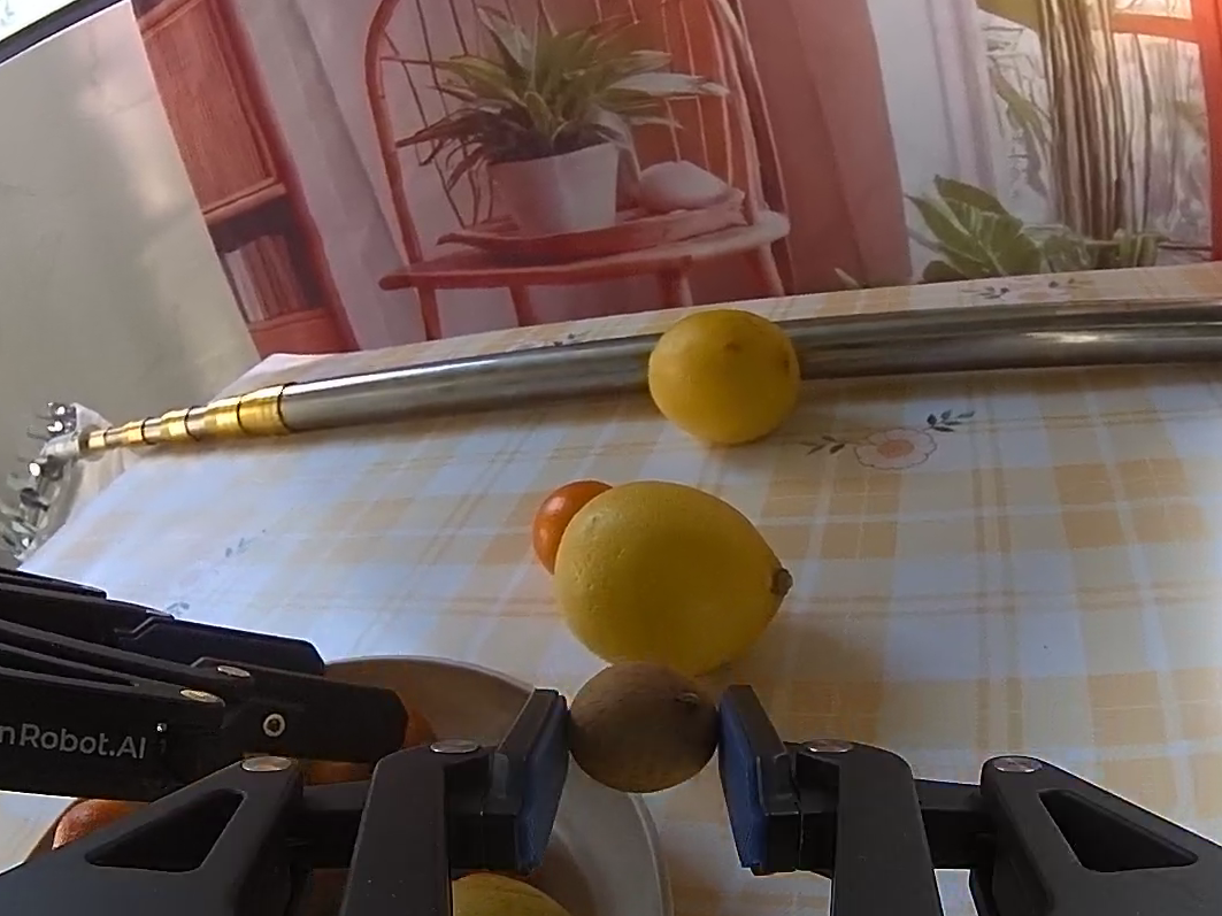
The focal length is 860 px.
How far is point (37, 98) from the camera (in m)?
0.967
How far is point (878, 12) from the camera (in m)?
0.616
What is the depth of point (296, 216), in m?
0.926
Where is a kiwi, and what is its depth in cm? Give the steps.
Pixel: (646, 726)
Opposite edges: (638, 793), (650, 664)
Apparent size = sqrt((650 - 638)^2 + (793 - 664)^2) = 130 px
Actual size ≈ 2.1 cm
Distance = focal length * actual size / apparent size = 860 * 2.1 / 130 = 13.9 cm
